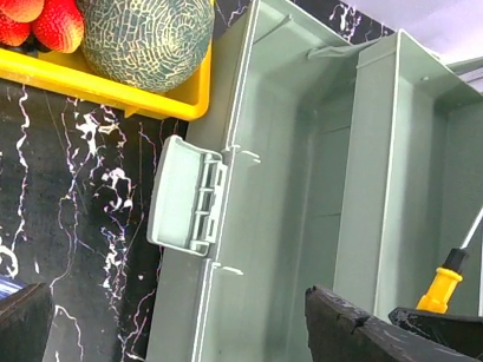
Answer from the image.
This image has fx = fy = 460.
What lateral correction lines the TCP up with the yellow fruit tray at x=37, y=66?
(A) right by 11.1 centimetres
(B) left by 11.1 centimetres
(B) left by 11.1 centimetres
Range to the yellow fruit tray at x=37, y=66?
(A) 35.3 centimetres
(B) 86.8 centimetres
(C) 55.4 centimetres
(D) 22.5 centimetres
(A) 35.3 centimetres
